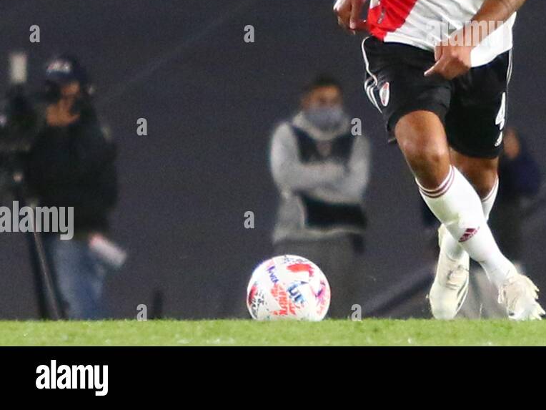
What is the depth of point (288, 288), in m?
10.445
